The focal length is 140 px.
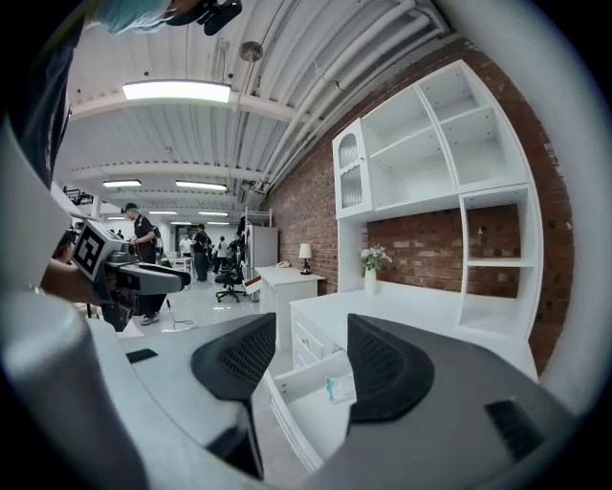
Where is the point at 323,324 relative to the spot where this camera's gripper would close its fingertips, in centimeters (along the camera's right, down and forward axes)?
(7.2, 28.0, 44.6)

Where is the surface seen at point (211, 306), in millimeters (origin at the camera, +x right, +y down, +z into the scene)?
(-1756, 1134, 2238)

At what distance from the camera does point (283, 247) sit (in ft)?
9.292

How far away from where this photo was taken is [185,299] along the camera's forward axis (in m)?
2.413

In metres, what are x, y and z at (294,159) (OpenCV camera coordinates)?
(-0.234, -1.426, 2.208)

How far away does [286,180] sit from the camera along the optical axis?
2796 millimetres

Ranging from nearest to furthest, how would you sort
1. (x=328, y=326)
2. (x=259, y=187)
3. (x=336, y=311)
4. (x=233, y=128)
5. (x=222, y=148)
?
(x=328, y=326), (x=336, y=311), (x=233, y=128), (x=222, y=148), (x=259, y=187)

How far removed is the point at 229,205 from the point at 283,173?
9.738 ft

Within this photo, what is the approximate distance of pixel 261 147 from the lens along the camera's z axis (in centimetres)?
239.0

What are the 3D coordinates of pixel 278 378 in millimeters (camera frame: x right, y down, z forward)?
(-82, 376, 316)

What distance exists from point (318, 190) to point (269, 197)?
8.530ft

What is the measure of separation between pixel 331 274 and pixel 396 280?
74.3 centimetres

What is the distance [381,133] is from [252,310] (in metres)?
2.845

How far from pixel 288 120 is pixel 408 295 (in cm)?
230.6

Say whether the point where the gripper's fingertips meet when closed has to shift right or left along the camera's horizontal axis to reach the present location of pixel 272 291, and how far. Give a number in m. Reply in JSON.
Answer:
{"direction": "left", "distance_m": 0.384}

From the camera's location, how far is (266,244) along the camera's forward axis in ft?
9.396

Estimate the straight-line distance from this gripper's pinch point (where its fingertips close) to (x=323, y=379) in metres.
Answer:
0.496

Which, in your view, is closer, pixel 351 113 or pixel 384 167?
pixel 384 167

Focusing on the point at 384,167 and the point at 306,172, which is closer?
the point at 384,167

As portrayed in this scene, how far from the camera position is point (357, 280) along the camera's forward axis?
41.79 inches

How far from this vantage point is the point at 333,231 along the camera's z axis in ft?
5.022

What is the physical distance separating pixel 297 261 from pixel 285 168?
168.5 cm

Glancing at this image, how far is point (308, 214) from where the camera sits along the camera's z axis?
78.58 inches

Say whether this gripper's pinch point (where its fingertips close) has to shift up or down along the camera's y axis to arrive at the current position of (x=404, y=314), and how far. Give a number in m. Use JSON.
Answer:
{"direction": "down", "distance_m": 0.276}

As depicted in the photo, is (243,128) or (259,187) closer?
(243,128)

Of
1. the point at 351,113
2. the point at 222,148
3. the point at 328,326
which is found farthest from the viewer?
the point at 222,148

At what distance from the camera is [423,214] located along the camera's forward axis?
0.744 meters
